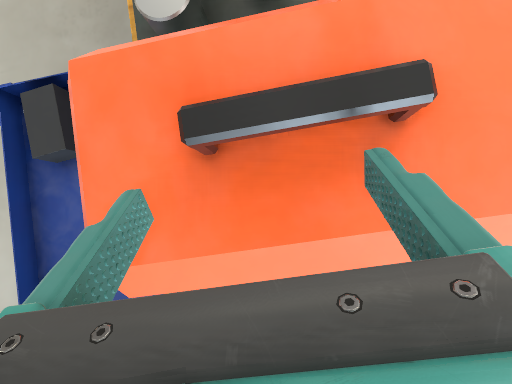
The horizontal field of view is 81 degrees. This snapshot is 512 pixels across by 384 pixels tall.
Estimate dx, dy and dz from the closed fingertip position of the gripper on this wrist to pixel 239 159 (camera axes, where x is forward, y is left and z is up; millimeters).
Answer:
(45, 9, 19)

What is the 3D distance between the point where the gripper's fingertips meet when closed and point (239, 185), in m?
0.045

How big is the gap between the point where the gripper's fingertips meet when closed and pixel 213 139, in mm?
33

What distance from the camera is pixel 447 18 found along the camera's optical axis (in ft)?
0.612

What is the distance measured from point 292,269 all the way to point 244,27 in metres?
0.170

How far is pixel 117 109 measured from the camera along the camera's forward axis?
8.22 inches

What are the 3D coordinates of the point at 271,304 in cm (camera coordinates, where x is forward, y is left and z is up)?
(6.0, -0.3, -2.2)

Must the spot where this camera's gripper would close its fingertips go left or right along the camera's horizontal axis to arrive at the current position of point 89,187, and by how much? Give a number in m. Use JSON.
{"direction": "left", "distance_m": 0.113}

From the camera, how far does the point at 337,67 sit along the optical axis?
0.633 ft

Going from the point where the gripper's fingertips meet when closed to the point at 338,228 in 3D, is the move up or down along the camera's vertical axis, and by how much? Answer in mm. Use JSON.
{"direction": "down", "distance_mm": 25}

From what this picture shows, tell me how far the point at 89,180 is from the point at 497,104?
266mm

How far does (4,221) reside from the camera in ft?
4.181

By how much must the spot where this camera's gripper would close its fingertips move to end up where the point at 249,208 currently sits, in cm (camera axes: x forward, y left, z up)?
(4.3, 0.2, -1.3)

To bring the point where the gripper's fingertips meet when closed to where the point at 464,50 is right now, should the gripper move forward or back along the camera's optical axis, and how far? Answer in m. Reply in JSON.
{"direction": "forward", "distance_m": 0.032}

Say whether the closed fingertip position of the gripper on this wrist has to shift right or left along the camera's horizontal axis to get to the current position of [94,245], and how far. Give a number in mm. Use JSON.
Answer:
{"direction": "left", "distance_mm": 60}

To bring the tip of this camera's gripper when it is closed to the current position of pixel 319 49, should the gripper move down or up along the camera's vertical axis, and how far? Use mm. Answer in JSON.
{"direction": "up", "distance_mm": 89}

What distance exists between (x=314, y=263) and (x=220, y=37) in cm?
16.8

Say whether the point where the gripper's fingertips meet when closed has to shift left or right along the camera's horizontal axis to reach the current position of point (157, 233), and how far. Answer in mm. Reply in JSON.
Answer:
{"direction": "left", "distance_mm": 64}

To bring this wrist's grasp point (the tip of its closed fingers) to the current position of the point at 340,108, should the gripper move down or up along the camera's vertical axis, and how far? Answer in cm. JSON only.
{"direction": "up", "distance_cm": 3.9}

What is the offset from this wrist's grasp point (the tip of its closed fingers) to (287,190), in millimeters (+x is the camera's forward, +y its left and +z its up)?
(40, -22, -2)
